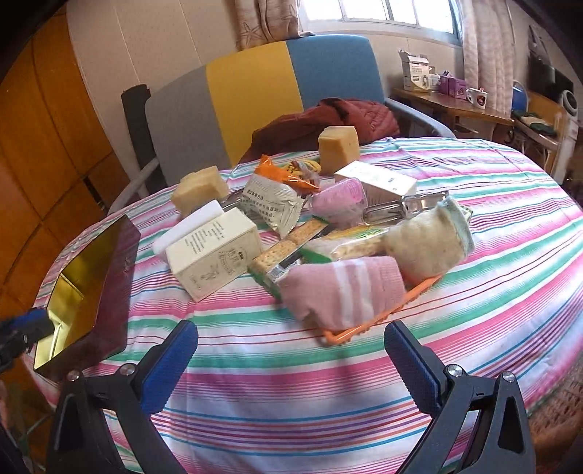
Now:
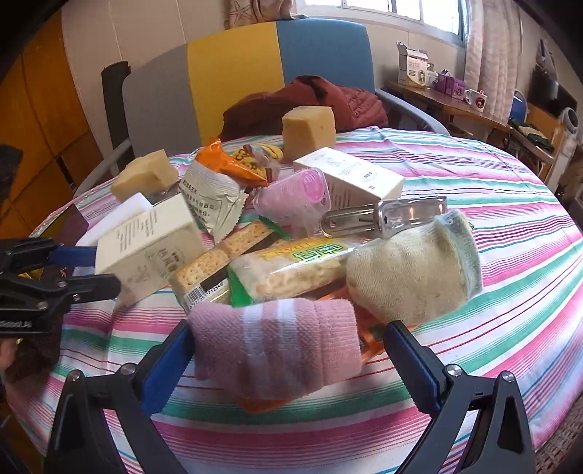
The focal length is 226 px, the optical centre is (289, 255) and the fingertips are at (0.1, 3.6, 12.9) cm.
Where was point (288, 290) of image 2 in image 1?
[350, 258]
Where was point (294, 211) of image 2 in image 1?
[342, 209]
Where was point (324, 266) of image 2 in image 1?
[370, 241]
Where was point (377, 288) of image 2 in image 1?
[407, 249]
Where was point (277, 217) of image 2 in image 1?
[327, 215]
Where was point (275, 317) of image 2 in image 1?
[353, 264]
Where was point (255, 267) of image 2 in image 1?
[326, 244]
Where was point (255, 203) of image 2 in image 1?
[309, 206]
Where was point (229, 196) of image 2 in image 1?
[290, 201]
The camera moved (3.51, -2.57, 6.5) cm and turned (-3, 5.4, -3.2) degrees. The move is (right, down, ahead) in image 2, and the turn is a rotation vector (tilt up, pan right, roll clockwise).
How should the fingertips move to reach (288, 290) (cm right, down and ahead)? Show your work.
In image 1: (350, 258)
Lens distortion: small
With the camera's turn undone = (350, 258) rotated by (3, -5.4, 3.2) degrees = (328, 249)
Disparity in y = 249 - 290 = -41 px
Pixels from centre = 249 - 255 = -6 px
Depth = (focal length · move down - pixels from centre · move ahead) / disparity = (226 · (-2.57) - (-6) · 6.5) / (-41) = (-580.82 - (-39)) / (-41) = -541.82 / (-41) = 13.2 cm
Right of the camera = (x - centre x) · depth / focal length = (288 - 289) · 13.2 / 226 = -0.1 cm
Down from the camera = (y - centre y) · depth / focal length = (290 - 255) · 13.2 / 226 = 2.0 cm
From the fingertips = (right, down, depth) - fingertips = (-0.1, 2.0, 13.2) - (0.1, 3.6, 12.9) = (-0.2, -1.6, 0.3) cm
If I closed now, would that point be between the fingertips? maybe
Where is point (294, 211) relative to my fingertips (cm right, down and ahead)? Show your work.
In image 1: (342, 209)
Lens distortion: too large to triangulate
Estimated depth ≈ 18.1 cm
Right of the camera = (x - centre x) · depth / focal length = (294 - 289) · 18.1 / 226 = 0.4 cm
Down from the camera = (y - centre y) · depth / focal length = (211 - 255) · 18.1 / 226 = -3.5 cm
From the fingertips = (right, down, depth) - fingertips = (0.4, -3.5, 18.1) - (0.1, 3.6, 12.9) = (0.3, -7.1, 5.2) cm
If I closed now, would that point be between the fingertips? no
